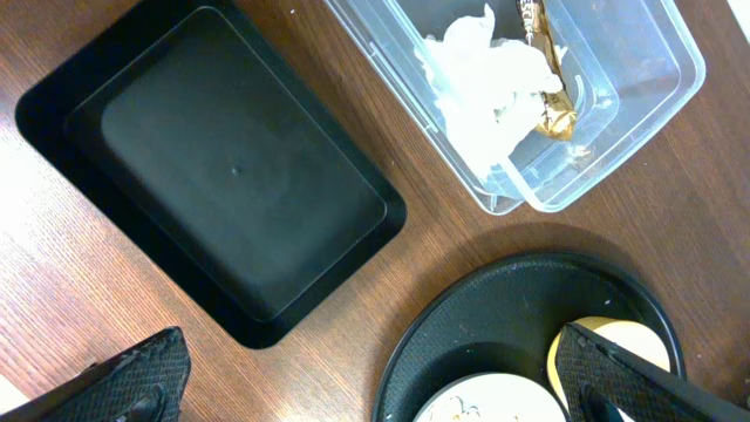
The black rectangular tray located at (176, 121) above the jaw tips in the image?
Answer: Yes.
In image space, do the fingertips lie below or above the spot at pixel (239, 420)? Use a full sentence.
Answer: In the picture, the fingertips are above the spot at pixel (239, 420).
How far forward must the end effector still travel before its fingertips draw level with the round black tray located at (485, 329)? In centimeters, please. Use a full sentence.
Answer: The forward distance from the fingertips along the tool axis to the round black tray located at (485, 329) is 23.3 cm.
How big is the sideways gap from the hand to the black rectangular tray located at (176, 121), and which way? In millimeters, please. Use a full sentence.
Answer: The left-right offset of the black rectangular tray located at (176, 121) with respect to the end effector is 176 mm left.
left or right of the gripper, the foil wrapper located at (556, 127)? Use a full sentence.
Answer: Compared with the jaws, the foil wrapper located at (556, 127) is off to the right.
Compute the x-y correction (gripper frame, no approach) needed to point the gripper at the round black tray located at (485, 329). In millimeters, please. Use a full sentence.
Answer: To center the round black tray located at (485, 329) on the tool axis, the gripper moves 115 mm right and 214 mm down.
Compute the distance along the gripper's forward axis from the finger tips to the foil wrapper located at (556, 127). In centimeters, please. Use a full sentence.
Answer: The axial distance from the jaws to the foil wrapper located at (556, 127) is 29.6 cm.
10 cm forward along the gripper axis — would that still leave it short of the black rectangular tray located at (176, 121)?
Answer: yes
